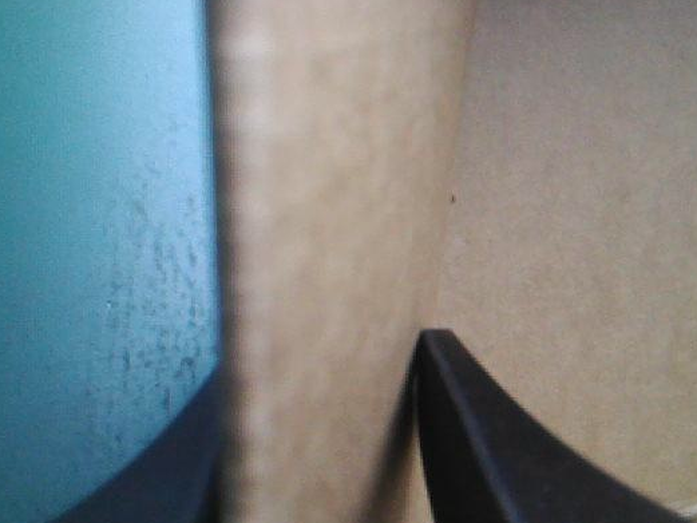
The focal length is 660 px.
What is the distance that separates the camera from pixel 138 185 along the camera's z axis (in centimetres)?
34.1

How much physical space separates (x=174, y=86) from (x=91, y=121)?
49 mm

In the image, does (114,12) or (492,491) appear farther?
(114,12)

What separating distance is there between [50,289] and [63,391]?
0.048 m

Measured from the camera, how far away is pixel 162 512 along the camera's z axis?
0.228 feet

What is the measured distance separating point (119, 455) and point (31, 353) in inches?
2.38

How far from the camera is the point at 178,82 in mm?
368

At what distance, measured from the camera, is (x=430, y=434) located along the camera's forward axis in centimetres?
11.0

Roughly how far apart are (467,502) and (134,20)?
0.362m

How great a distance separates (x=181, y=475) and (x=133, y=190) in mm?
284

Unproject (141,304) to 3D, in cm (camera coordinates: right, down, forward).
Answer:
(-10.0, 2.0, 32.1)

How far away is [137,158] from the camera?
346 mm

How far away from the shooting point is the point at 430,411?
10.9cm

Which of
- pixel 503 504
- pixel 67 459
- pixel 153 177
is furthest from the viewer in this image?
pixel 153 177

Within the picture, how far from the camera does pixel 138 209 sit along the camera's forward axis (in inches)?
13.24

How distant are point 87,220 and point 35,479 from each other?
4.69 inches

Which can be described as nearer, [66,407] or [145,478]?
[145,478]

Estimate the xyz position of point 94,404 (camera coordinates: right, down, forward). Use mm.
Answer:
(-113, 63, 300)

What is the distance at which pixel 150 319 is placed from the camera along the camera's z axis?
0.320 meters

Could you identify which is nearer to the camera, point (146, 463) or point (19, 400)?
point (146, 463)

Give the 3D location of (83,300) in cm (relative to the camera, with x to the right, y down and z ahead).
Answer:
(-12.5, 1.8, 31.4)

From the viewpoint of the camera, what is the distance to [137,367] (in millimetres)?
311

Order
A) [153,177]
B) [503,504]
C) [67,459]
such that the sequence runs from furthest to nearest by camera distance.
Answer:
[153,177], [67,459], [503,504]
